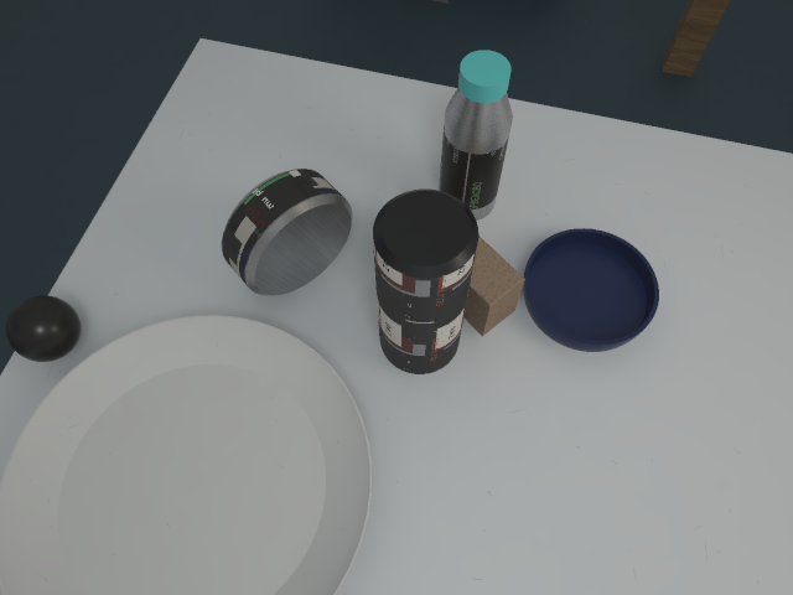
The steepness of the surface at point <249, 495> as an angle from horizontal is 0°.
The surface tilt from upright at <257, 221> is 62°.
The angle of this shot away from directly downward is 28°.
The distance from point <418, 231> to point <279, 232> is 11cm.
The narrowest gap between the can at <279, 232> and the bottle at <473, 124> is 7cm.
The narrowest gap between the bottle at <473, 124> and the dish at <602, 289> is 5cm.
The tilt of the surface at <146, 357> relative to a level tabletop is 26°.
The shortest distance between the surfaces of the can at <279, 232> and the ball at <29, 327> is 10cm.
